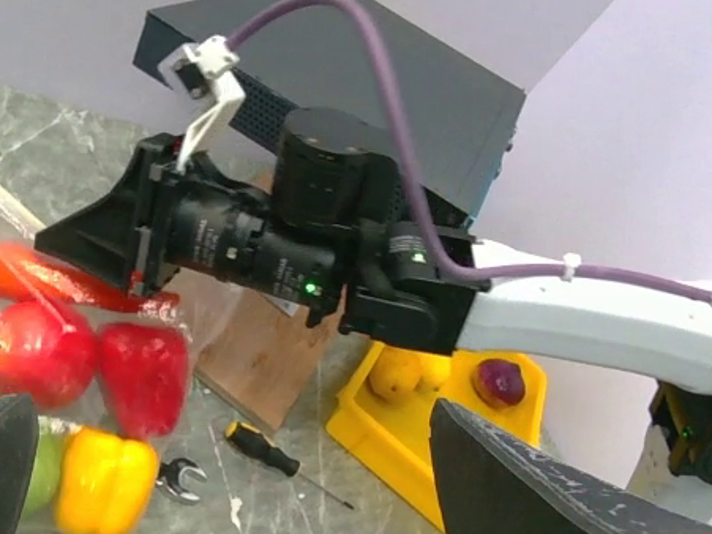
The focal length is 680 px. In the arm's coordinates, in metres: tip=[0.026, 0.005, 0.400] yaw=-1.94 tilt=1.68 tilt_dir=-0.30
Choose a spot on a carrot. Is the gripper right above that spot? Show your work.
Carrot: pixel (18, 277)
Where the gripper would land: below the picture
Error right in the picture ≈ -0.045 m
Error up in the picture ≈ 0.277 m
Picture right, in the arm's axes = (cos(yaw), sin(yaw)) = (cos(-1.94), sin(-1.94)) = (-0.361, -0.933)
Picture up, in the arm's axes = (-sin(yaw), cos(yaw)) = (0.933, -0.361)
Move = error right × picture right + error up × picture up = -0.045 × (-0.361, -0.933) + 0.277 × (0.933, -0.361) = (0.275, -0.058) m
New position = tip + move = (0.026, 0.005) + (0.275, -0.058) = (0.301, -0.053) m
Length of the move = √(0.275² + (-0.058)²) = 0.281 m
Lined up (within 0.02 m)? 0.281 ≥ 0.02, so no
